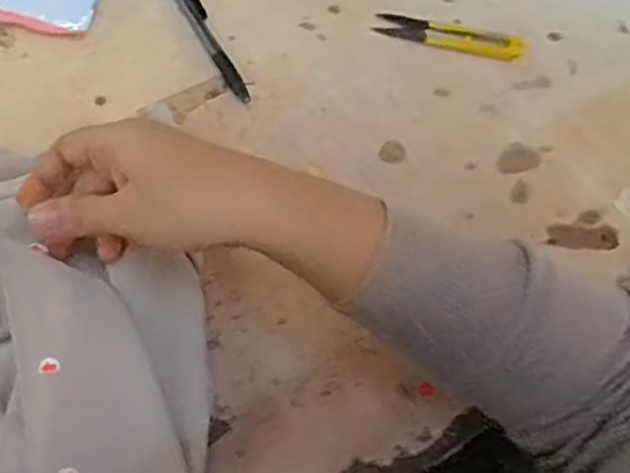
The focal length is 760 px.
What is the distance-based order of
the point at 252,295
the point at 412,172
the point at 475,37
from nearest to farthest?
the point at 252,295 → the point at 412,172 → the point at 475,37

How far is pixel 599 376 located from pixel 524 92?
26.3 cm

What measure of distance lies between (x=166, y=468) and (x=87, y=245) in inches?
4.71

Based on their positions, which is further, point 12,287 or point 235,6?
point 235,6

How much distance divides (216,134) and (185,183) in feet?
0.548

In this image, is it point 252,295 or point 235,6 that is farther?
point 235,6

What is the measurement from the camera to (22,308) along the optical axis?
33.8cm

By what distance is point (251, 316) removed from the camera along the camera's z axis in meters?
0.437

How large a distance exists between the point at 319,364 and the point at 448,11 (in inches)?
12.01

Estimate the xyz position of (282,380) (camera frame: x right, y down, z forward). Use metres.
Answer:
(-0.020, 0.080, 0.428)

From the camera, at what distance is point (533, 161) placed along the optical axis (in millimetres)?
538

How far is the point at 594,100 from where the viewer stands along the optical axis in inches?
22.76

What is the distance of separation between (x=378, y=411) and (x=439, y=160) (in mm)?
180

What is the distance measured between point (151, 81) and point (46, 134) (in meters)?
0.084

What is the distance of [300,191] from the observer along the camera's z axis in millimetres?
346

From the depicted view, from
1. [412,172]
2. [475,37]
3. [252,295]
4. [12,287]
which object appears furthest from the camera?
[475,37]

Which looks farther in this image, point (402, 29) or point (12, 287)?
point (402, 29)

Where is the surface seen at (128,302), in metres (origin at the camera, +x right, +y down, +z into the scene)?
(-0.094, 0.033, 0.371)

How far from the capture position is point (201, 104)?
20.03 inches

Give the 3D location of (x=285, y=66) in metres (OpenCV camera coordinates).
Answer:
(-0.023, -0.120, 0.543)

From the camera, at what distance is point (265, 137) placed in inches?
19.87

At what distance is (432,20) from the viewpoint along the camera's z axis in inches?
23.18

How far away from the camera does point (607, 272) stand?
19.65 inches
